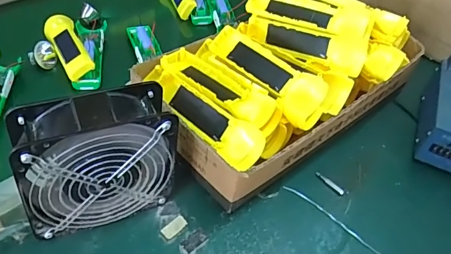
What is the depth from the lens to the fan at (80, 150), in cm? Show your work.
Edge pixels: (9, 163), (178, 130)
Real size parallel to the image plane: about 17.7 cm
Apparent size = sqrt((178 - 9)^2 + (163 - 130)^2) = 172 px
Focal length: about 400 px
Distance = focal length * real size / apparent size = 400 * 17.7 / 172 = 41.2 cm
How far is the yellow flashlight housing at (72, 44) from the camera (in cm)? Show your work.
Edge pixels: (51, 16), (84, 75)
Real size parallel to the image plane: about 11.0 cm
Apparent size = sqrt((84 - 51)^2 + (75 - 16)^2) = 68 px
Distance = focal length * real size / apparent size = 400 * 11.0 / 68 = 64.7 cm
